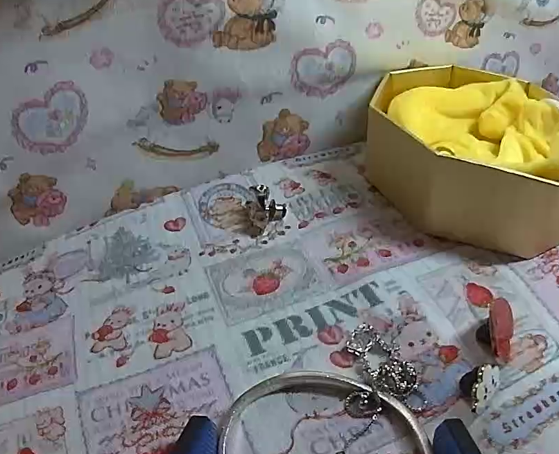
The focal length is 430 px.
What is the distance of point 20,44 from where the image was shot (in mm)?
141

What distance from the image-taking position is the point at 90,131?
180 millimetres

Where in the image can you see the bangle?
(397,429)

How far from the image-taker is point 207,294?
16.0 centimetres

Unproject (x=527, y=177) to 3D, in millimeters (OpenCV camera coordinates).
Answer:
(91, -22, 139)

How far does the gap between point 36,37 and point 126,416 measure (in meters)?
0.152

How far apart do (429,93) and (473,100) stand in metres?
0.028

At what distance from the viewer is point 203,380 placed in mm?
131

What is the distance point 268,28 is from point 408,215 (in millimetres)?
107

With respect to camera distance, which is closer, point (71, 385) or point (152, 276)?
point (71, 385)

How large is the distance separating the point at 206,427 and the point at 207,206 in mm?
117

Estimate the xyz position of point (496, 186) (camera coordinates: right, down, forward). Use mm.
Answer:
(82, -18, 148)

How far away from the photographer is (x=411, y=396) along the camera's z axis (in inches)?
4.67

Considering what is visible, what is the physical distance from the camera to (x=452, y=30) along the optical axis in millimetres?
215

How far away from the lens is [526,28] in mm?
223

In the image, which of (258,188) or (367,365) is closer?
(367,365)

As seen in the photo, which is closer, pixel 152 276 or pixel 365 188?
pixel 152 276

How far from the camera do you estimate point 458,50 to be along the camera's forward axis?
22.5 centimetres
